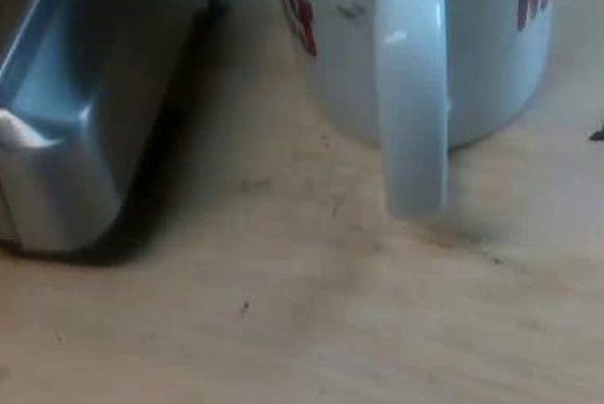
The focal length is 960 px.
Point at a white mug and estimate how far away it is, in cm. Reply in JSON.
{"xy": [418, 13], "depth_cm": 22.1}
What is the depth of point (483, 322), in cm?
27.0
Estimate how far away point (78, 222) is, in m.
0.270
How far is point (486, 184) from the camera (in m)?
0.292
